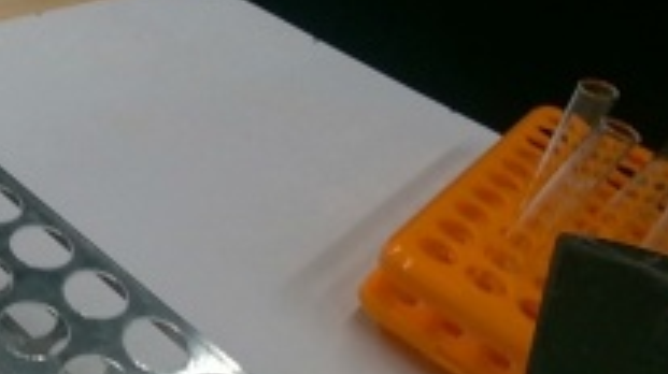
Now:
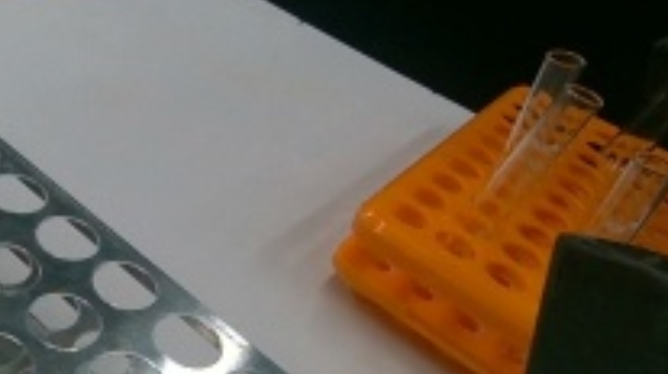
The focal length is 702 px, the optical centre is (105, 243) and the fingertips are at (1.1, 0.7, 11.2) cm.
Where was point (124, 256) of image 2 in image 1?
[154, 311]
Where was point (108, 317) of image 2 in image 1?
out of view
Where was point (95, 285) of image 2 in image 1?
[125, 344]
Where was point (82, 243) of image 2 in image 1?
[111, 299]
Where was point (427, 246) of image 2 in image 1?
[456, 282]
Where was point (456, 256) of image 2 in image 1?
[486, 291]
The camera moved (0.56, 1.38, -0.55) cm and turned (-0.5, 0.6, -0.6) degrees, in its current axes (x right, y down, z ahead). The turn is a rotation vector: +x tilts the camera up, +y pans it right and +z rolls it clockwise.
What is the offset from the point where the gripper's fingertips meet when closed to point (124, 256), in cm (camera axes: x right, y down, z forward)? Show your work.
Same point in image 1: (154, 311)
Lens distortion: small
Without the rotation = (154, 311) rotated by (0.5, -0.6, 0.6) degrees = (146, 305)
Shift in y = 305 - 256 = 49 px
Pixels from centre = 305 - 243 = 62 px
Depth = (focal length · move down - pixels from centre · move ahead) / shift = (702 · 1.38 - 62 · (-0.55)) / 49 = (968.76 - (-34.1)) / 49 = 1002.86 / 49 = 20.5 cm
Right of the camera = (x - centre x) · depth / focal length = (124 - 105) · 20.5 / 702 = 0.6 cm
Down from the camera = (y - centre y) · depth / focal length = (256 - 243) · 20.5 / 702 = 0.4 cm
Offset = (right, down, depth) - fingertips = (0.6, 0.4, 20.5) - (1.1, 0.7, 11.2) = (-0.5, -0.3, 9.3) cm
Would closing now pinch that exact spot? no
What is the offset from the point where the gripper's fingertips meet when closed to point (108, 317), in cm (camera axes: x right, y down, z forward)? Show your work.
Same point in image 1: out of view, so can't triangulate
Depth ≈ 18.2 cm
Right of the camera = (x - centre x) · depth / focal length = (108 - 105) · 18.2 / 702 = 0.1 cm
Down from the camera = (y - centre y) · depth / focal length = (317 - 243) · 18.2 / 702 = 1.9 cm
Offset = (right, down, depth) - fingertips = (0.1, 1.9, 18.2) - (1.1, 0.7, 11.2) = (-1.0, 1.2, 7.0) cm
Would closing now pinch that exact spot? no
